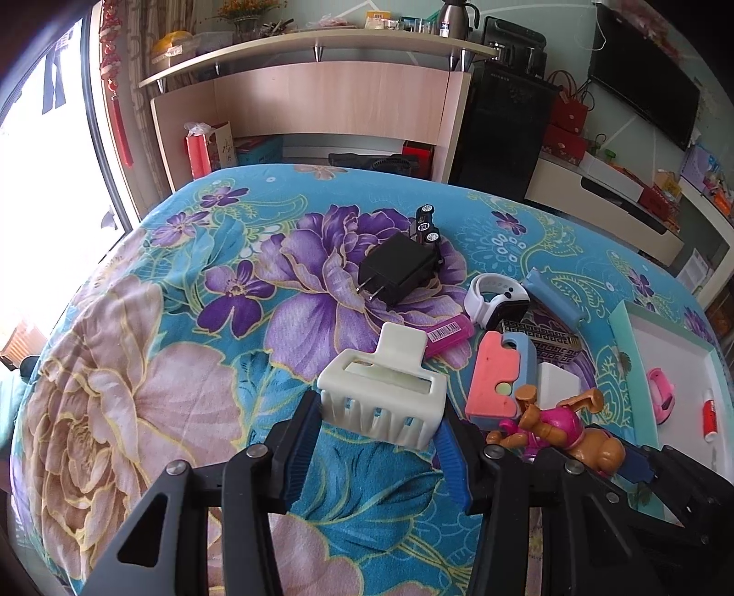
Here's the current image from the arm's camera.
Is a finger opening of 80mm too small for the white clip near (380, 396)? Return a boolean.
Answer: false
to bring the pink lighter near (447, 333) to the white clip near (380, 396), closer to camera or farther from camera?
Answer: closer
